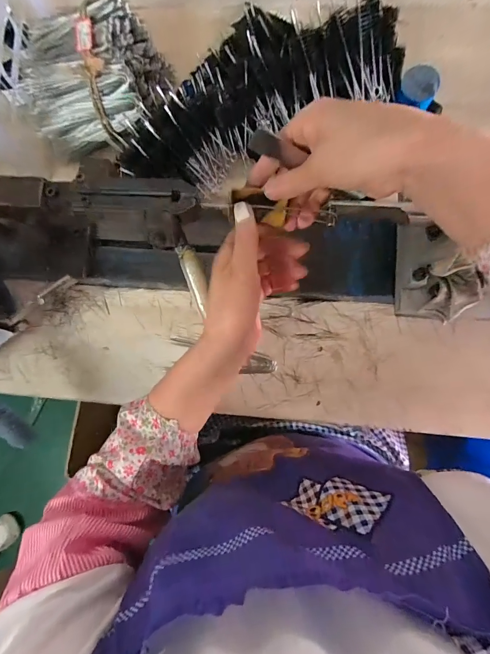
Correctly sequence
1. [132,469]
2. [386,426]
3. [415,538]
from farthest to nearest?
[386,426], [132,469], [415,538]

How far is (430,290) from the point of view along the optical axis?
35.1 cm

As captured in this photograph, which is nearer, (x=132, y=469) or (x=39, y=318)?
(x=132, y=469)

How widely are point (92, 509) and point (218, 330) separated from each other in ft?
0.62

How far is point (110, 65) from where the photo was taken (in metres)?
0.40

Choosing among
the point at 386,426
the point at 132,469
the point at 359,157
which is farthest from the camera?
the point at 386,426

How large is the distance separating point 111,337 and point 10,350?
14.3 centimetres

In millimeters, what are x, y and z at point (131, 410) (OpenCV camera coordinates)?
(-105, 77, 289)

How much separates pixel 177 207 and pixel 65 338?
0.907ft

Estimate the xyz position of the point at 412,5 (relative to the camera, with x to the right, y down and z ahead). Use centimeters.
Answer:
(24.0, -46.2, 48.8)

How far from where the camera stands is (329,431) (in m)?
0.41

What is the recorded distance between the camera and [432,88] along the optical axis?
1.405ft

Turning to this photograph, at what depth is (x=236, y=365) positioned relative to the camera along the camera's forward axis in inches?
11.67

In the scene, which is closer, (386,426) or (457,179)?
(457,179)

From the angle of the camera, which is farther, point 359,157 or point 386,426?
point 386,426

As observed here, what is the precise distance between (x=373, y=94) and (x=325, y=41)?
0.291 ft

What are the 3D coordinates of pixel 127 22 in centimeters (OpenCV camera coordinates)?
(-15.0, -38.4, 41.4)

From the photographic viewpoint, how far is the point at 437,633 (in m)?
0.14

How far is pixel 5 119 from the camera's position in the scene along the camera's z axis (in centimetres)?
39.4

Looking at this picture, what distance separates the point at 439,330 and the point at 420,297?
108mm

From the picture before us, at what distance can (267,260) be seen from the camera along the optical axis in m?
0.33

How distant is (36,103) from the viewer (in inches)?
17.72

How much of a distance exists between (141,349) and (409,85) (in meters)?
0.49
